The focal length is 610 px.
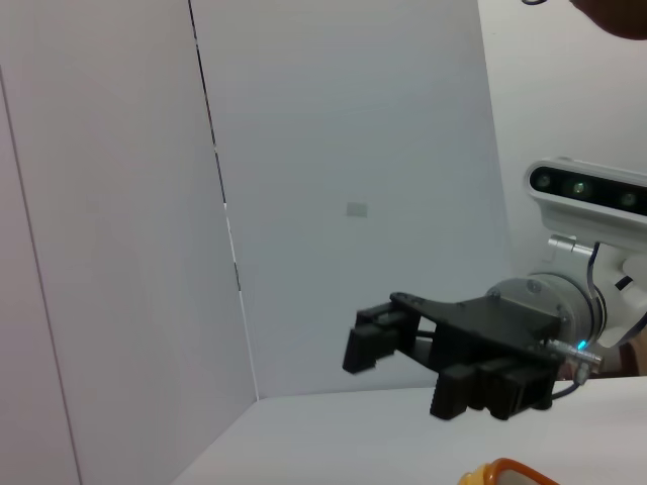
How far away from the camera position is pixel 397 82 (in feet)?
2.69

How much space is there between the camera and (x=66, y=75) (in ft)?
1.99

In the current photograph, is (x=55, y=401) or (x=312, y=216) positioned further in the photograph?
(x=312, y=216)

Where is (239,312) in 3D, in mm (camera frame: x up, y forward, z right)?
(-102, 930, -117)

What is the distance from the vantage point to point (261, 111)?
0.88 meters

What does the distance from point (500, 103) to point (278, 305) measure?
0.93 meters

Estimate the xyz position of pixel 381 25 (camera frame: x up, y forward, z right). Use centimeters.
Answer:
(28.9, 81.4, 8.5)

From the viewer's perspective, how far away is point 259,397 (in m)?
0.95

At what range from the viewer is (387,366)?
894 millimetres

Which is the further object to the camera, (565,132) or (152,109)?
(565,132)

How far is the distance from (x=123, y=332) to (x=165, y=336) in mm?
81

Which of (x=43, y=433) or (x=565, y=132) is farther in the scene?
(x=565, y=132)

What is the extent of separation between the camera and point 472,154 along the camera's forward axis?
813mm

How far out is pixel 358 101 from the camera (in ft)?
2.75

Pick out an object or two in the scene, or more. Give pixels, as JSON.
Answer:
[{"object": "orange strap", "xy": [505, 473]}]

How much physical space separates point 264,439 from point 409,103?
0.48 meters

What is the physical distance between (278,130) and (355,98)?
0.390 ft

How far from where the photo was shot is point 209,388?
816mm
